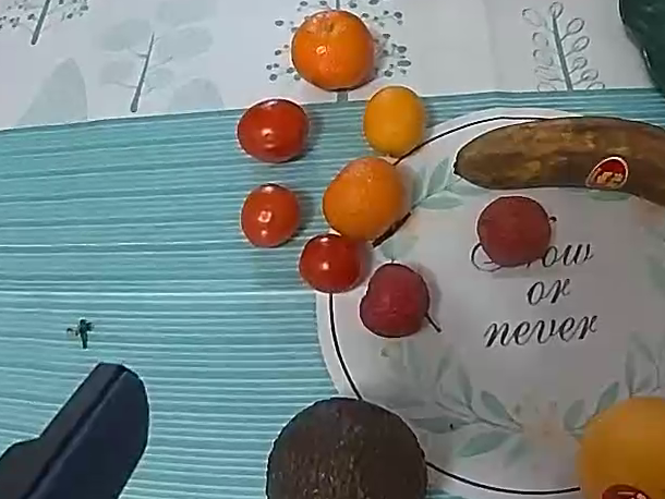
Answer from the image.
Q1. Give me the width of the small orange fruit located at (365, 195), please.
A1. 3.4 cm

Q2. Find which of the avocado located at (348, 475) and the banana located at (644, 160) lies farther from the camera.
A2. the banana

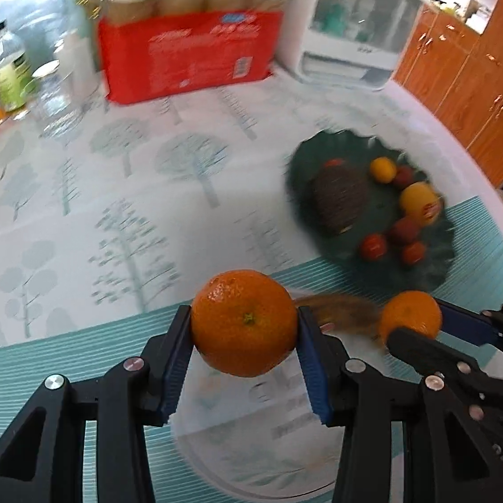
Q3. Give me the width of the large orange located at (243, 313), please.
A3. 4.2 cm

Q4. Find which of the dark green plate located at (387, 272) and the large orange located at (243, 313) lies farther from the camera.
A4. the dark green plate

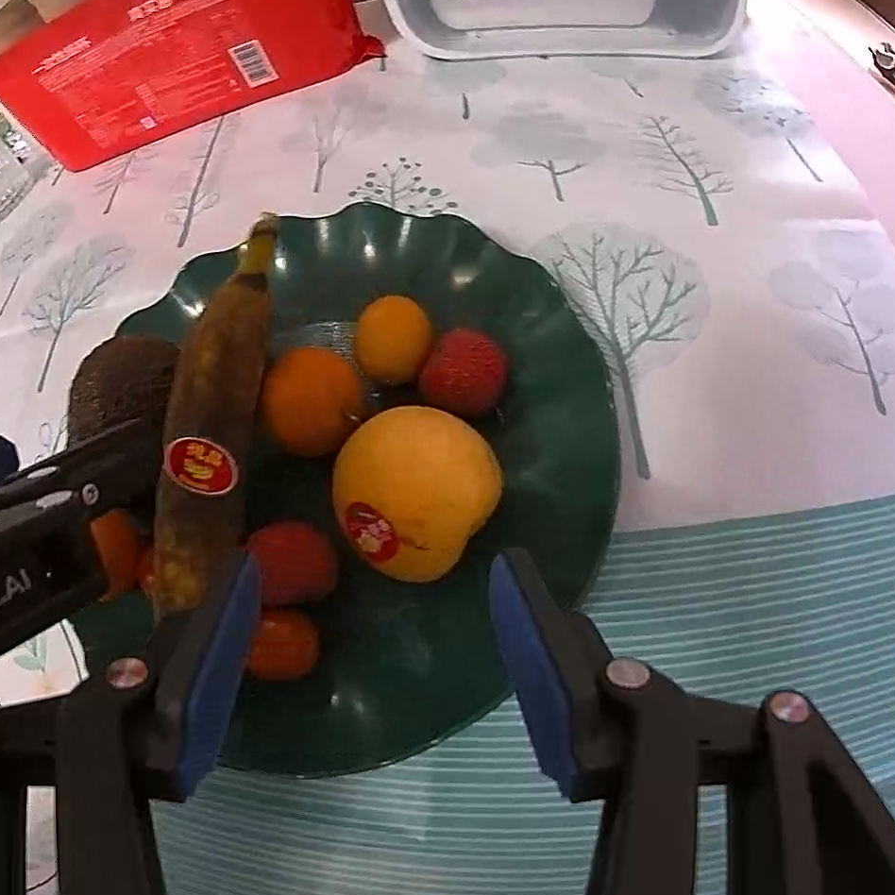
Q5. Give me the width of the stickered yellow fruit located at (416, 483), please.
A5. 4.8 cm

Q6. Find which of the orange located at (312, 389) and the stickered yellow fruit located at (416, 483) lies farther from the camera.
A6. the orange

